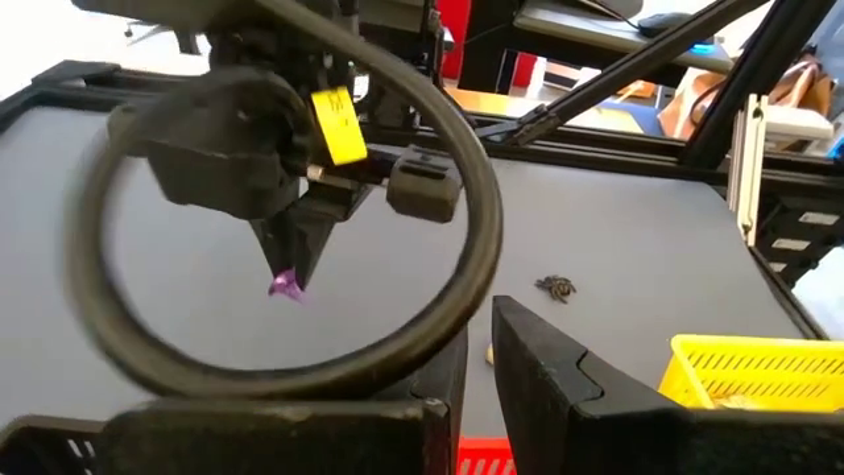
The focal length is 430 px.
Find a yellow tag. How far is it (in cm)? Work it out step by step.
Position in the image: (340, 104)
Endpoints: (322, 131), (356, 120)
Apparent span = sqrt((356 - 322)**2 + (131 - 120)**2) = 36 px
True span ~ 1.5 cm
Depth = focal length * true span / apparent span = 430 * 1.5 / 36 = 17.9 cm
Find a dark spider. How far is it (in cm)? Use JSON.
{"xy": [555, 284], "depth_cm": 34.7}
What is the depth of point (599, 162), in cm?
48.5
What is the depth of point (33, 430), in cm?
17.8
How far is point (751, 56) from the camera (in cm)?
41.2
